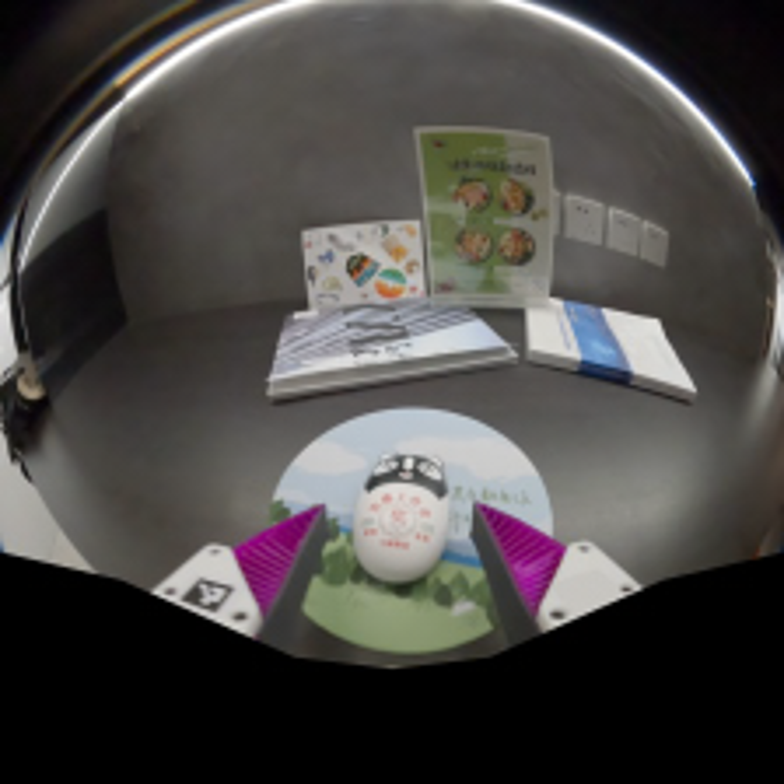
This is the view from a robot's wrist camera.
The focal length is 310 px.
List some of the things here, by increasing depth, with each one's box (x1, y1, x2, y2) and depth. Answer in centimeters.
1. round landscape mouse pad: [270, 410, 553, 654]; 15.2 cm
2. white egg-shaped toy: [354, 455, 448, 584]; 17.5 cm
3. blue and white book: [525, 298, 696, 402]; 36.5 cm
4. green food menu sign: [416, 126, 553, 308]; 38.0 cm
5. stack of magazines: [270, 301, 518, 399]; 39.7 cm
6. white wall socket: [606, 206, 640, 256]; 40.6 cm
7. white wall socket: [564, 196, 606, 245]; 42.0 cm
8. white patterned card: [301, 220, 427, 308]; 50.2 cm

